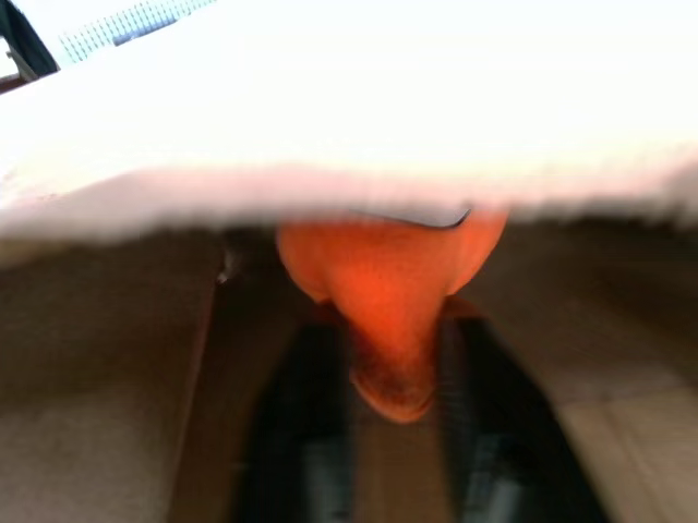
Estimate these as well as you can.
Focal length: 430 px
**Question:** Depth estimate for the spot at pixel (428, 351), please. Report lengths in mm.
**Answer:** approx. 85 mm

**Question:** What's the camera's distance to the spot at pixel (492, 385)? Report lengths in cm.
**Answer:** approx. 6.8 cm

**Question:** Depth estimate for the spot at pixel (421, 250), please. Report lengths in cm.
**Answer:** approx. 8.4 cm

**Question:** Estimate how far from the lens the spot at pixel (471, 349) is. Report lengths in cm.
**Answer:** approx. 7.5 cm

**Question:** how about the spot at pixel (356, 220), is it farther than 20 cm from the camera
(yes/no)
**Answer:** no

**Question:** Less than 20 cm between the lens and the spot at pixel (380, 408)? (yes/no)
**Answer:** yes

